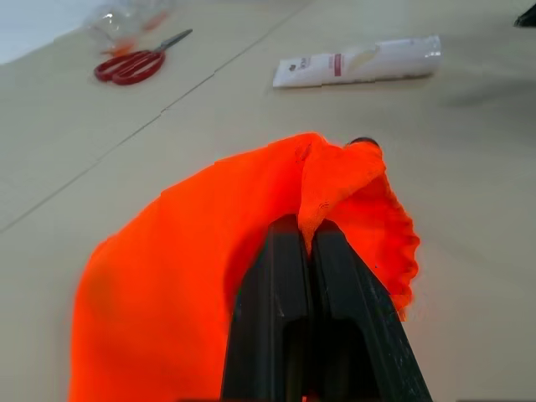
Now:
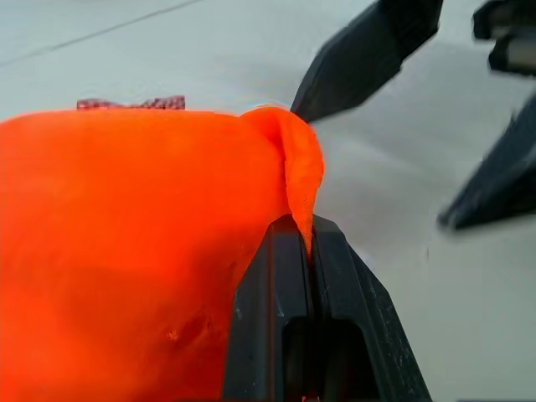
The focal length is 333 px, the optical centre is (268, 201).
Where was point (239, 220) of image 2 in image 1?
hidden
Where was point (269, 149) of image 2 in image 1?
moved
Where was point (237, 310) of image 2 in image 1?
on the gripper
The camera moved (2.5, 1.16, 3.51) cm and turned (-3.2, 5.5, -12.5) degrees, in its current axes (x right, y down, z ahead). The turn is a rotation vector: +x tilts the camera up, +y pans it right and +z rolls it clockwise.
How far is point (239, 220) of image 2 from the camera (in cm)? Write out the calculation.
Same point in image 1: hidden, so can't triangulate
Estimated depth ≈ 10.0 cm
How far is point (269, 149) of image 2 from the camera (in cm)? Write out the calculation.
Same point in image 1: it moved, so can't triangulate
Estimated depth ≈ 11.2 cm
